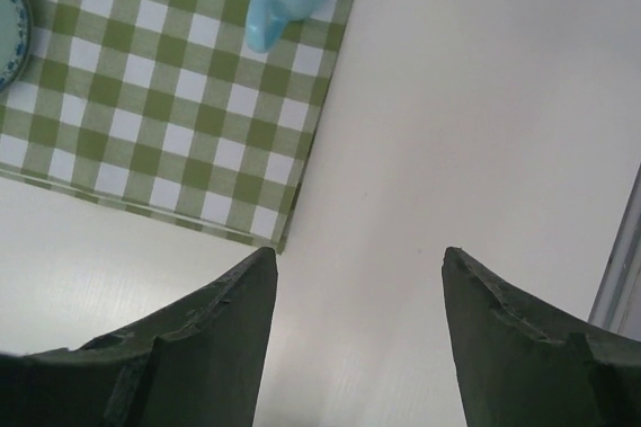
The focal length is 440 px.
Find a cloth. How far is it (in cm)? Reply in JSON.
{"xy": [141, 109], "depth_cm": 39.3}
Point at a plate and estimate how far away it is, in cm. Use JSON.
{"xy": [18, 44], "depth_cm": 38.0}
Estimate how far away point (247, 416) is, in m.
0.109
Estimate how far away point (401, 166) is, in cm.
40.3
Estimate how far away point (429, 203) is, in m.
0.406
